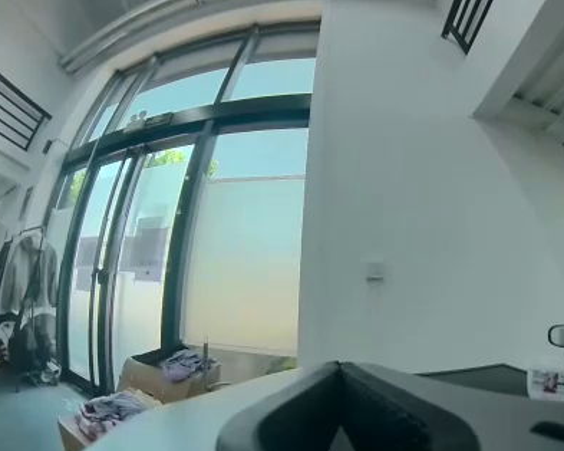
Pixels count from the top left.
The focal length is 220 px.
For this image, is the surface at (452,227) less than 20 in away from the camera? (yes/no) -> no
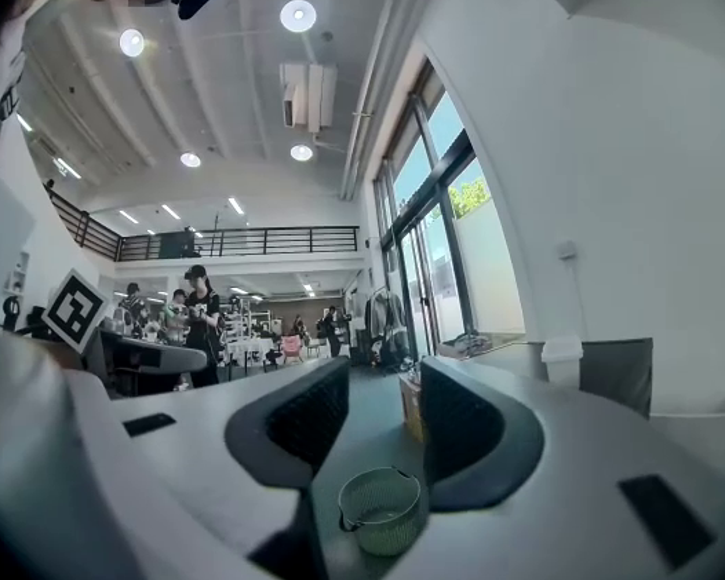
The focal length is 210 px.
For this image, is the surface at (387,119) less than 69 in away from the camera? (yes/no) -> no
